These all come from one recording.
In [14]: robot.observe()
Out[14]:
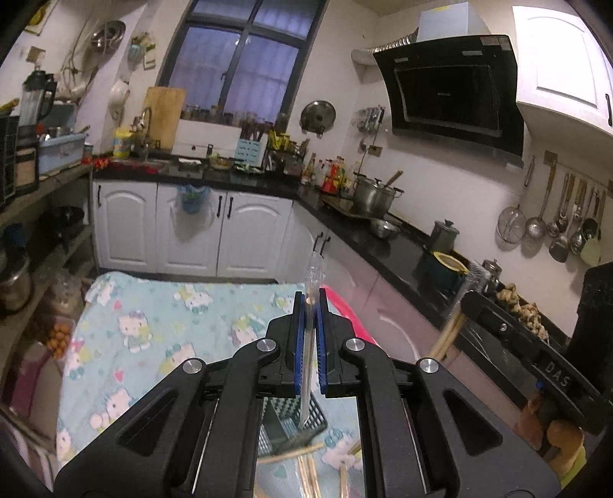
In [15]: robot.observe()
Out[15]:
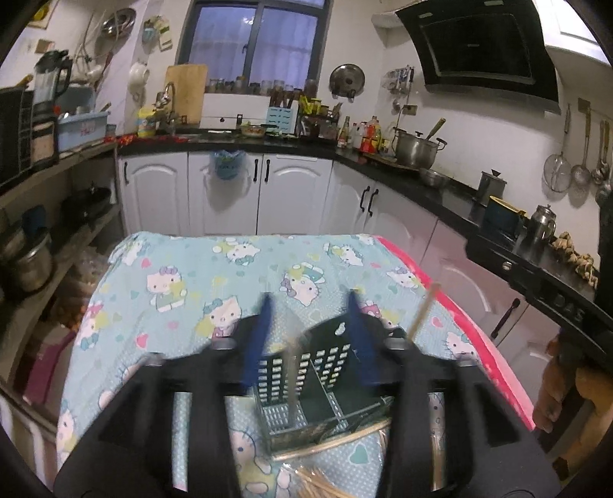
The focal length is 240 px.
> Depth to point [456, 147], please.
1.062 m
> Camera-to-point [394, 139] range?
1.537 m
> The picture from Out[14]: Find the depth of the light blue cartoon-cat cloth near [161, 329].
0.452 m
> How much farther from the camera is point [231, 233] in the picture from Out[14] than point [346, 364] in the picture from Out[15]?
1.136 m
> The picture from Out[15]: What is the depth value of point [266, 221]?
1.402 m
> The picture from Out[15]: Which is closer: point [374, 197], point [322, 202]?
point [374, 197]
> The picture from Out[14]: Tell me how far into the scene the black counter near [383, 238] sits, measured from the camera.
0.971 m
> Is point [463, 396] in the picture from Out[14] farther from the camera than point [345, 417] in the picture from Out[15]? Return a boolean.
false
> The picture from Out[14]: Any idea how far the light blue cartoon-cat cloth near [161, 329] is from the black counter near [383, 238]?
0.877 m
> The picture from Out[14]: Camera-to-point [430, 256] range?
0.961 m
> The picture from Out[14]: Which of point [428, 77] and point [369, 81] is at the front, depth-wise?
point [428, 77]
